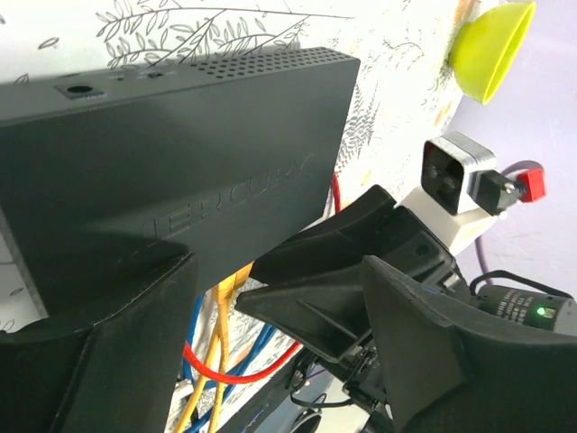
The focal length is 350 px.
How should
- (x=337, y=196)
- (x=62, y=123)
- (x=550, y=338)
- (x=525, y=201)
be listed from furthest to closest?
(x=337, y=196)
(x=525, y=201)
(x=62, y=123)
(x=550, y=338)

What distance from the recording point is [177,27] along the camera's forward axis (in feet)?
0.42

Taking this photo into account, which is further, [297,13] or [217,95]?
[297,13]

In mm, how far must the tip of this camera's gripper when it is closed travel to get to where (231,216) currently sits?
30

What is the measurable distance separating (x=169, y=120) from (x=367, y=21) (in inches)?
7.25

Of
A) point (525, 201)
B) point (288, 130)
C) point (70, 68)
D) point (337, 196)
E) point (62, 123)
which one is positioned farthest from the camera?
point (337, 196)

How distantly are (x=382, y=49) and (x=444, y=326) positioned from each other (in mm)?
253

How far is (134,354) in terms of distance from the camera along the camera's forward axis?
89 mm

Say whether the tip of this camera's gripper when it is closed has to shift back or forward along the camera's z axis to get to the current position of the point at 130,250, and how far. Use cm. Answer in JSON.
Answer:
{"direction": "back", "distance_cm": 2.8}

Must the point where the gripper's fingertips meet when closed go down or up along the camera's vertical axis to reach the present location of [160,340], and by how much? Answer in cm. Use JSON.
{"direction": "down", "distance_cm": 1.9}

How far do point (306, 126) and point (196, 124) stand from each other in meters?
0.06

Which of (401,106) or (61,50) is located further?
(401,106)

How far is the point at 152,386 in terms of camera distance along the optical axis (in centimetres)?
10.1

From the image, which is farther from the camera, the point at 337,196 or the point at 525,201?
the point at 337,196

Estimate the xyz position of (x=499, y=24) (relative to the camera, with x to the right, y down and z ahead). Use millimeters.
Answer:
(234, -209, 375)

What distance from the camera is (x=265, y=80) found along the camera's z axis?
0.13 meters

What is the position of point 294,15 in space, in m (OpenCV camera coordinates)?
(0.006, -0.101, 0.174)

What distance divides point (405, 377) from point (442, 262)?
0.383ft

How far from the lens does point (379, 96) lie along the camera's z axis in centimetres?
30.9

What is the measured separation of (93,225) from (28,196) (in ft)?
0.07

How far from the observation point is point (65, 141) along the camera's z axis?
0.09m

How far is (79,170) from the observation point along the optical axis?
0.10 metres

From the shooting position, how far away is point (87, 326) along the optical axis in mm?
73

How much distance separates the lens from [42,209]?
0.302ft

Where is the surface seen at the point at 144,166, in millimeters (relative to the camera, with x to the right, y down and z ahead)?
(-43, -17, 110)

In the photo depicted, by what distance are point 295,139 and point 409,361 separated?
106mm

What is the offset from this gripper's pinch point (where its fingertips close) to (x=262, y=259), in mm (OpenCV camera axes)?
(-11, 8, 85)
